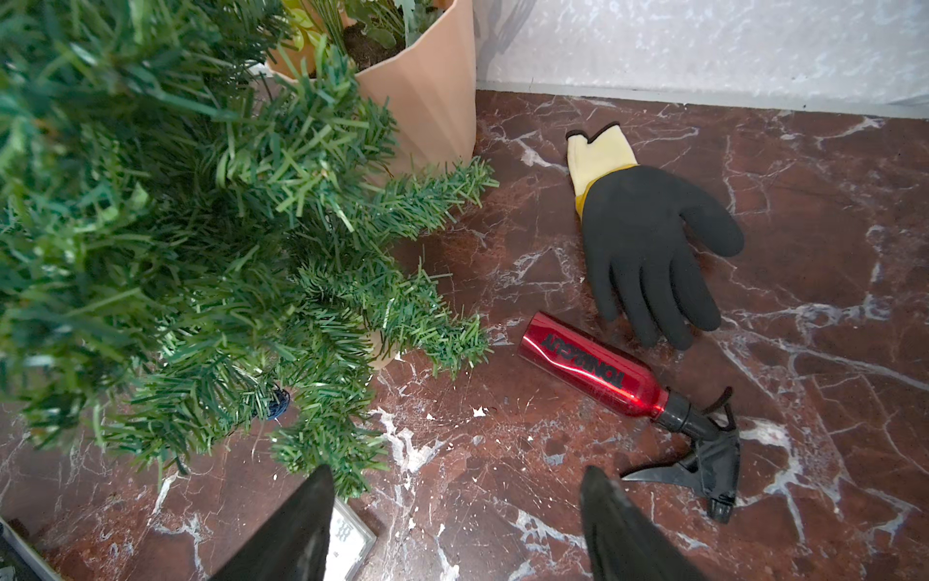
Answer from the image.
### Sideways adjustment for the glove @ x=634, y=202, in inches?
Right by 7.1 in.

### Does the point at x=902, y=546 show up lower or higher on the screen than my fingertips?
Lower.

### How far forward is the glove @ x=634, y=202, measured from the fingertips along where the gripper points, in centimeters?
27.1 cm.

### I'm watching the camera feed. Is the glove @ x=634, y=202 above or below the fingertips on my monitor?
Above.

